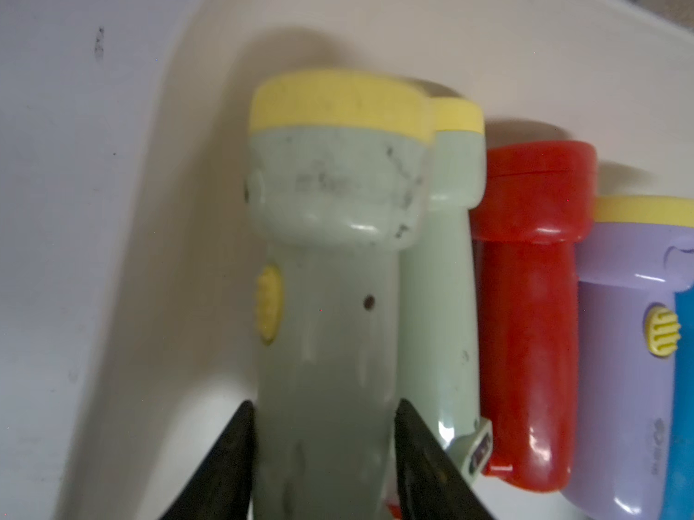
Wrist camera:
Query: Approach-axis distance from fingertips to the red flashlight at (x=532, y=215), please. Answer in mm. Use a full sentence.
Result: Looking down the gripper's axis, the fingertips are behind the red flashlight at (x=532, y=215) by 41 millimeters.
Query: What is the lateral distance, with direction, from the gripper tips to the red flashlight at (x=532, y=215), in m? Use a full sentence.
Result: The side-to-side move that centers the gripper on the red flashlight at (x=532, y=215) is 0.075 meters right.
